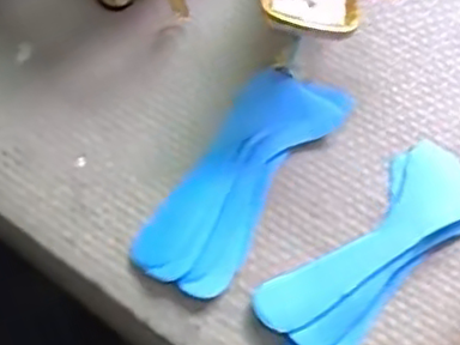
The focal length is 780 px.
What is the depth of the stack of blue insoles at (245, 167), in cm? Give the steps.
Opposite edges: (309, 81), (165, 283)
Actual size ≈ 15.2 cm
Size in pixels = √((309 − 165)² + (283 − 81)²) = 248 px
Distance = focal length × actual size / size in pixels = 780 × 15.2 / 248 = 47.8 cm
